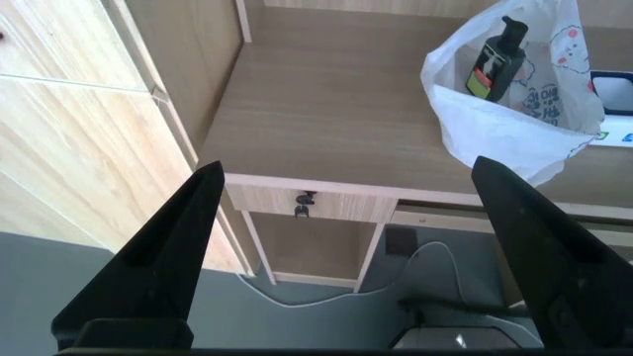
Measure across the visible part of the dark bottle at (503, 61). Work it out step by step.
Actual span ≈ 6.7 cm
Opposite edges: (481, 50), (519, 70)
Apparent span = √((519 − 481)² + (70 − 50)²) = 43 px
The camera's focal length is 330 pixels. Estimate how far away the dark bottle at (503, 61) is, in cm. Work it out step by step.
Depth = focal length × actual span ÷ apparent span = 330 × 6.7 ÷ 43 = 51.4 cm
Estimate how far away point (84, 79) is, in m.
0.430
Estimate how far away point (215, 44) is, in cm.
57.3
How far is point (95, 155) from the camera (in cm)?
58.8
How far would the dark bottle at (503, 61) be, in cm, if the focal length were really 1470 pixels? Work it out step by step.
Depth = focal length × actual span ÷ apparent span = 1470 × 6.7 ÷ 43 = 229.0 cm
